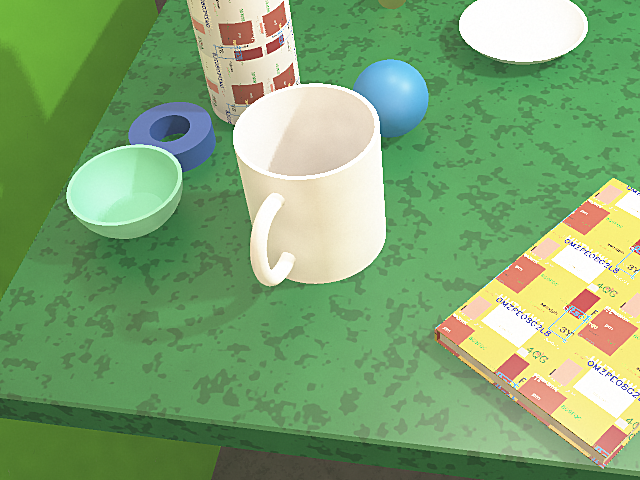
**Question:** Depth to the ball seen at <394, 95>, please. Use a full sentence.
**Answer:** The estimated depth of the ball seen at <394, 95> from the camera is 24.2 inches.

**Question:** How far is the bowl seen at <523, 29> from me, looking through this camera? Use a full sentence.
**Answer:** The camera depth at the bowl seen at <523, 29> is 28.8 inches.

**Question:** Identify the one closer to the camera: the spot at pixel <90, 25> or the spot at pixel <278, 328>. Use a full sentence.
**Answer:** Measured from the camera, the closer of the spot at pixel <90, 25> and the spot at pixel <278, 328> is the spot at pixel <278, 328>.

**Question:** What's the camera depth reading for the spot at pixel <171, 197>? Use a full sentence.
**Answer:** The image puts the spot at pixel <171, 197> at a depth of 23.1 inches.

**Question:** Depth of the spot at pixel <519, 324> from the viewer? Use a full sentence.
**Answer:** The estimated depth of the spot at pixel <519, 324> from the camera is 20.2 inches.

